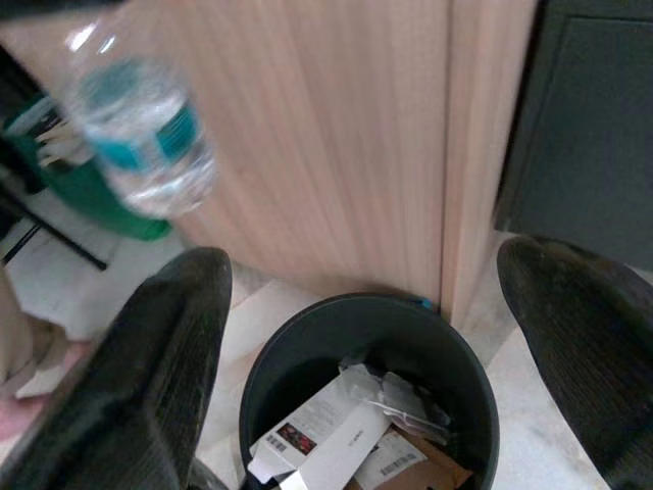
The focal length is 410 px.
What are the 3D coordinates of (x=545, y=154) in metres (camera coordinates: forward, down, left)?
(0.481, -0.099, -0.259)

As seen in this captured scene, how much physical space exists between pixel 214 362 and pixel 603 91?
1.480ft

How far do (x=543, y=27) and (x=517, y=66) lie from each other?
51 mm

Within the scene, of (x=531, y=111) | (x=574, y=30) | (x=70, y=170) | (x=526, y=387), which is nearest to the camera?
(x=574, y=30)

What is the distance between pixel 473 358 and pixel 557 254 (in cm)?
43.4

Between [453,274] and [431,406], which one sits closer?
[453,274]

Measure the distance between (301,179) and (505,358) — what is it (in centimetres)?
50.9

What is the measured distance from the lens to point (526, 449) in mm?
644

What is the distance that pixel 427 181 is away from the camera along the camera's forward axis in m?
0.346

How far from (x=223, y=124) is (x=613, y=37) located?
35.9 cm

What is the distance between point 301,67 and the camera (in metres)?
0.303

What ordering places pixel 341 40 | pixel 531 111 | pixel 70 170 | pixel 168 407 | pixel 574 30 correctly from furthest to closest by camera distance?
pixel 70 170, pixel 531 111, pixel 574 30, pixel 341 40, pixel 168 407

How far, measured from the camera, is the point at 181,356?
0.066 m

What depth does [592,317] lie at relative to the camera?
0.069m

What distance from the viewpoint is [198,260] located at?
8.4 cm

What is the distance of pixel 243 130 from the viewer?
0.421 m

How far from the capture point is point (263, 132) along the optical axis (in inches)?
15.91

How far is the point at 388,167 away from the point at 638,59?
231 mm

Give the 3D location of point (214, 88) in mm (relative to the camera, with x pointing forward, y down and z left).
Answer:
(380, -138, 99)

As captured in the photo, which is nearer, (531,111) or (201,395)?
(201,395)

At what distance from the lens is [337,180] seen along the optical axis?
415 mm

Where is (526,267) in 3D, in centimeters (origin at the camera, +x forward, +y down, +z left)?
(8.7, 0.6, -4.3)

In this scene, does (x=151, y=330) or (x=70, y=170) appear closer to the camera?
(x=151, y=330)
